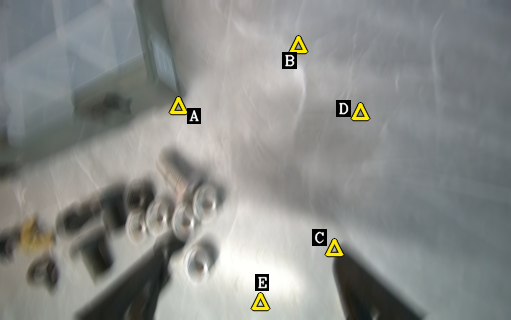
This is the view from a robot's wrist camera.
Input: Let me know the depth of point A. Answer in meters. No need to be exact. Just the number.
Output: 0.19
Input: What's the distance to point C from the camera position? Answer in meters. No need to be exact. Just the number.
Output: 0.14
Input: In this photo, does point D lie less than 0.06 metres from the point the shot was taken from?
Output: no
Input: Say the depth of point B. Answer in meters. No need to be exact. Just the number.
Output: 0.16
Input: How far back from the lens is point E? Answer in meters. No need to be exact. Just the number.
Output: 0.15
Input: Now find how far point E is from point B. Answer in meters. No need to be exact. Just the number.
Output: 0.22
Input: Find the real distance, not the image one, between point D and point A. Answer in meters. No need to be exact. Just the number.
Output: 0.17
